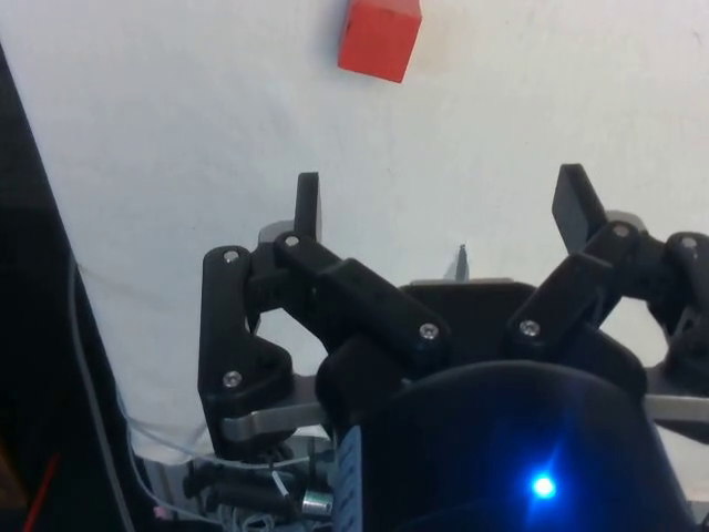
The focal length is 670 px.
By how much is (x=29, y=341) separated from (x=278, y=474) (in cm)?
88.2

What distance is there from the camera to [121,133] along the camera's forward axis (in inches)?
22.91

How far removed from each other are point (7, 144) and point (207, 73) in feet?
3.64

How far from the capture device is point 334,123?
0.57 metres

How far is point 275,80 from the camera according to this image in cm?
54.8

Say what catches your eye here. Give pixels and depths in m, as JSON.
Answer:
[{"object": "cube", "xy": [379, 37], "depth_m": 0.472}]

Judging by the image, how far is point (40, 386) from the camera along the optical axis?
146.7 cm

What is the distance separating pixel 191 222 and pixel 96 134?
0.11m

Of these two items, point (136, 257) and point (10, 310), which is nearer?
point (136, 257)

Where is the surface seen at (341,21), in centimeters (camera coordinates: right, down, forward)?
(-1.1, -19.5, 51.7)

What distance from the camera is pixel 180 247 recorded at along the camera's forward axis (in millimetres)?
661

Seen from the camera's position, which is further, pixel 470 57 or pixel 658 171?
pixel 658 171

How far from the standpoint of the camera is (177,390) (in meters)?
0.80

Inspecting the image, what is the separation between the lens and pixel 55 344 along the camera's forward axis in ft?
4.96

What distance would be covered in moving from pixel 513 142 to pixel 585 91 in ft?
0.23

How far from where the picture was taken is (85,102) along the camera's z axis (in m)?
0.56

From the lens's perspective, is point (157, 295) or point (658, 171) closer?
point (658, 171)

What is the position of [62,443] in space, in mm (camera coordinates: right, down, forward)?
(-585, 330, 1354)
